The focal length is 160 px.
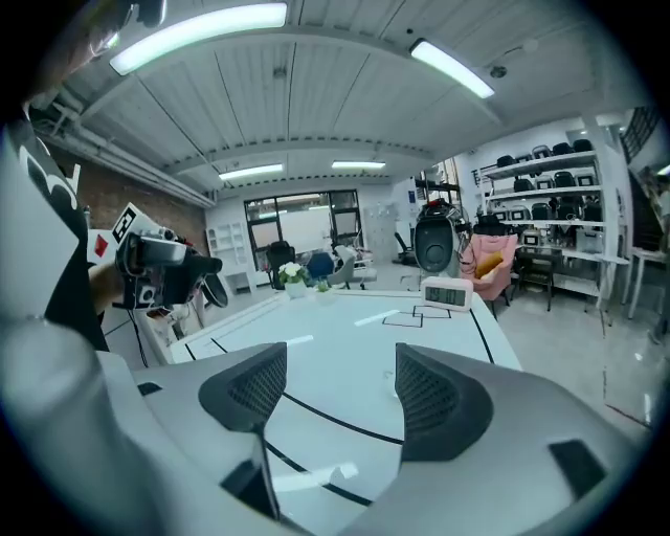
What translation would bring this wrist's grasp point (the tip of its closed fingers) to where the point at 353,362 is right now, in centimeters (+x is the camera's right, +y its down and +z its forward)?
(4.0, 12.6, 16.2)

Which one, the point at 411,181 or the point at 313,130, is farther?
the point at 411,181

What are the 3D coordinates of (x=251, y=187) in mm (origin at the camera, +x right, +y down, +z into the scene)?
(-2306, -2176, 3781)

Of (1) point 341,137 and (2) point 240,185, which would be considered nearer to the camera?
(1) point 341,137

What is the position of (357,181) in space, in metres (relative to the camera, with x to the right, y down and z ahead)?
(0.671, -2.651, 4.528)

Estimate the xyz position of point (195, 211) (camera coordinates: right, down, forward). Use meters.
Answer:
(-3.477, -1.365, 3.032)

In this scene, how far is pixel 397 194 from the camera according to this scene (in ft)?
16.326

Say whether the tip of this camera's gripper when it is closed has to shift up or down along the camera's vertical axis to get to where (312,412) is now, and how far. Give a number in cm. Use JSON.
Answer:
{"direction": "down", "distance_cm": 15.0}

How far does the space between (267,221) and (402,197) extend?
4509 millimetres

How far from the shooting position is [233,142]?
192.1cm

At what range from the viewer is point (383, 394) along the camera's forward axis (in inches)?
7.49

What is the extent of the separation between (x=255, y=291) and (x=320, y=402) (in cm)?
416.8

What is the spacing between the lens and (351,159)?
3.351 meters

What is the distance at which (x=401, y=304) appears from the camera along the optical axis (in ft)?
1.518

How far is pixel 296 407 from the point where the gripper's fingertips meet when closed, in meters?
0.177

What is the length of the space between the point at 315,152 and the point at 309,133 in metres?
0.617

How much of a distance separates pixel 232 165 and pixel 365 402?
12.818ft

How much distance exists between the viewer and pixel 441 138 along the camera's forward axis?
2.386 metres

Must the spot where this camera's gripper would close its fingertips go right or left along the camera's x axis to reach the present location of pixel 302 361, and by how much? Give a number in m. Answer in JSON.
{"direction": "left", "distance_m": 0.061}

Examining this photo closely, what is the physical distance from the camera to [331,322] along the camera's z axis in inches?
16.87

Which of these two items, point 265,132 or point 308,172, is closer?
point 265,132

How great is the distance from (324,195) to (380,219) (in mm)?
1834

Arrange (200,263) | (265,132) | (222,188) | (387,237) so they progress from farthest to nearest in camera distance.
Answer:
(387,237) → (222,188) → (265,132) → (200,263)

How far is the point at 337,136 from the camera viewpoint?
2.412 m

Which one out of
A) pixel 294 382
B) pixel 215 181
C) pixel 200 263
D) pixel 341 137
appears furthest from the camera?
pixel 215 181

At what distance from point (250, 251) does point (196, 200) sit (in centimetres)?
191.7

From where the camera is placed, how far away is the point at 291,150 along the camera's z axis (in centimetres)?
234.1
